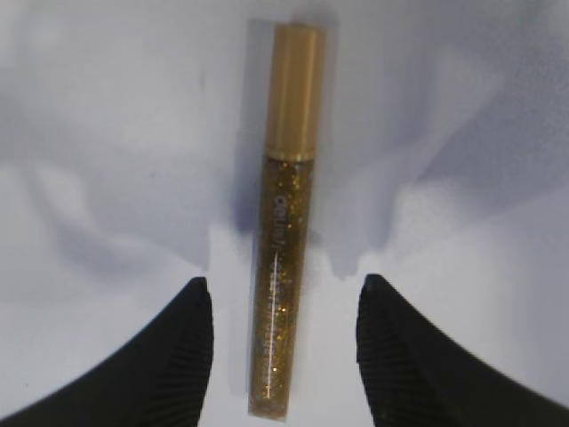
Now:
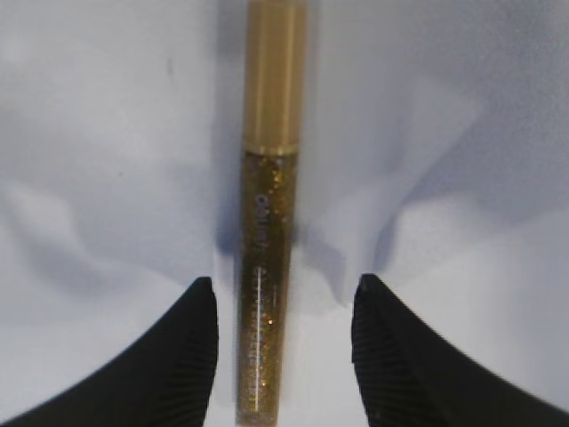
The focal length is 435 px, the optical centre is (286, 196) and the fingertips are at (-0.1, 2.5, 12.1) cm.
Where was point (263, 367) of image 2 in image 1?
[276, 356]
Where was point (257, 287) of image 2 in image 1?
[273, 281]
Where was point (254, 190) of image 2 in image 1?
[274, 192]
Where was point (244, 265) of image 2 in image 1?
[261, 259]
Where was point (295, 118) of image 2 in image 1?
[313, 129]
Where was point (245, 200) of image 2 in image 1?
[265, 200]
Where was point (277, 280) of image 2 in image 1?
[292, 275]
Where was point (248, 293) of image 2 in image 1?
[265, 286]
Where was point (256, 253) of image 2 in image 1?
[274, 249]
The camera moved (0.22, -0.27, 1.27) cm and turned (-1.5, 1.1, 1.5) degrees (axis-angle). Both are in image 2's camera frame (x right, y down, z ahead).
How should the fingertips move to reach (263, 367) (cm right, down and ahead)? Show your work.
In image 1: (276, 356)
Lens distortion: small
Without the rotation = (276, 356) rotated by (1.5, -1.1, -1.5) degrees = (272, 344)
Disparity in y = 344 - 367 = -23 px
Pixels from centre = 344 - 196 = 148 px
Depth = (focal length * move down - pixels from centre * move ahead) / disparity = (435 * (-0.27) - 148 * 1.27) / (-23) = (-117.45 - 187.96) / (-23) = -305.41 / (-23) = 13.3 cm
Right of the camera = (x - centre x) * depth / focal length = (263 - 286) * 13.3 / 435 = -0.7 cm
Down from the camera = (y - centre y) * depth / focal length = (367 - 196) * 13.3 / 435 = 5.2 cm
Offset = (right, down, depth) - fingertips = (-0.7, 5.2, 13.3) - (-0.1, 2.5, 12.1) = (-0.6, 2.7, 1.2) cm
Is that point where the fingertips would close? no
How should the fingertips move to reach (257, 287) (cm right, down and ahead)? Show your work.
In image 1: (273, 281)
Lens distortion: small
Without the rotation = (273, 281) rotated by (1.5, -1.1, -1.5) degrees = (267, 270)
Disparity in y = 270 - 287 = -17 px
Pixels from centre = 270 - 196 = 74 px
Depth = (focal length * move down - pixels from centre * move ahead) / disparity = (435 * (-0.27) - 74 * 1.27) / (-17) = (-117.45 - 93.98) / (-17) = -211.43 / (-17) = 12.4 cm
Right of the camera = (x - centre x) * depth / focal length = (257 - 286) * 12.4 / 435 = -0.8 cm
Down from the camera = (y - centre y) * depth / focal length = (287 - 196) * 12.4 / 435 = 2.6 cm
Offset = (right, down, depth) - fingertips = (-0.8, 2.6, 12.4) - (-0.1, 2.5, 12.1) = (-0.7, 0.1, 0.3) cm
Is that point where the fingertips would close? yes
